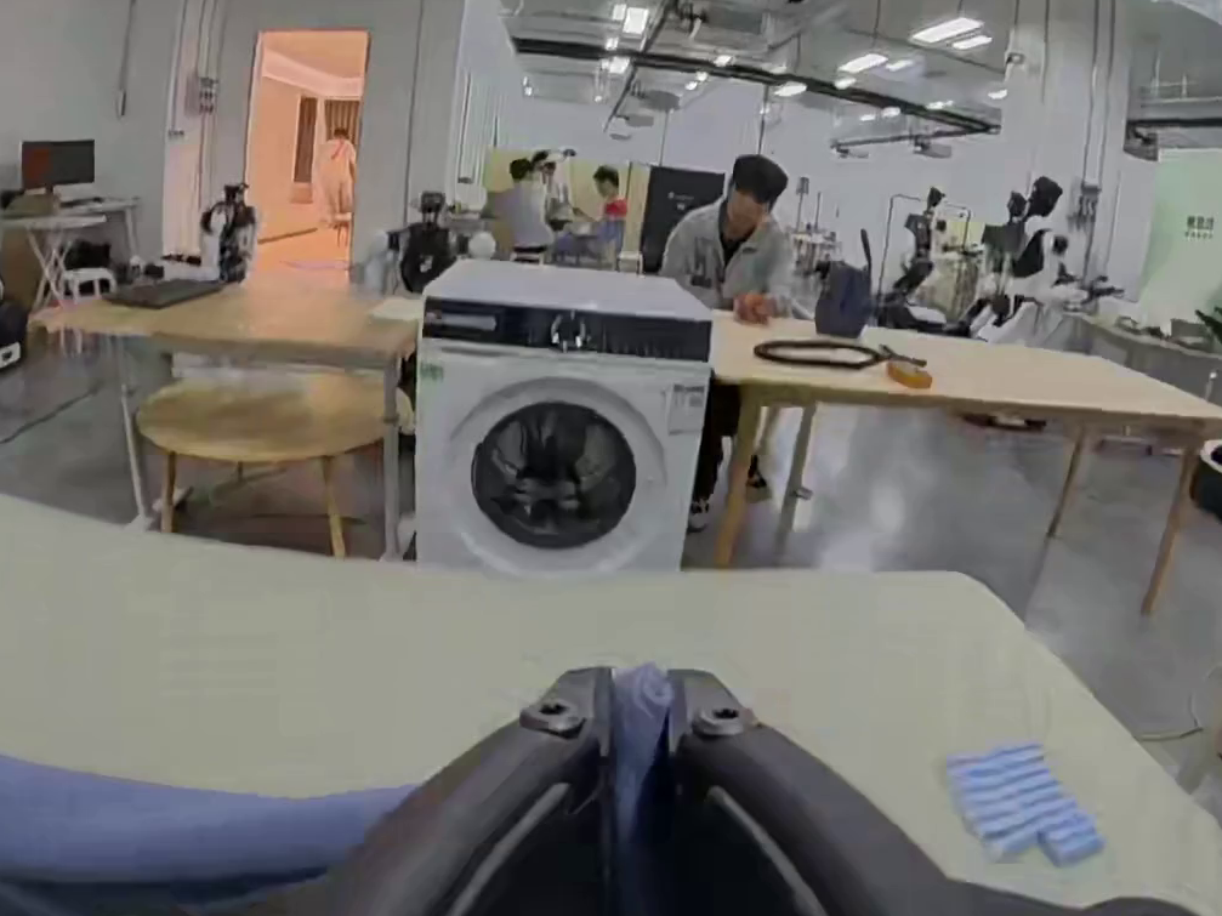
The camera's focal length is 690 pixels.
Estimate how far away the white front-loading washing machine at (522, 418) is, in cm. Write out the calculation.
Actual span ≈ 57.8 cm
Opposite edges: (417, 409), (700, 435)
Apparent span = √((700 - 417)² + (435 - 409)²) = 284 px
Distance from the camera = focal length × actual span / apparent span = 690 × 57.8 / 284 = 140.4 cm
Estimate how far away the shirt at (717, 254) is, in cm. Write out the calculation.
Actual span ≈ 46.8 cm
Opposite edges: (663, 249), (791, 262)
Apparent span = √((791 - 663)² + (262 - 249)²) = 129 px
Distance from the camera = focal length × actual span / apparent span = 690 × 46.8 / 129 = 250.3 cm
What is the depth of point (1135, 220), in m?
5.330
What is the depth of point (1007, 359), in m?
1.940
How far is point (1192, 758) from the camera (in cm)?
120.0
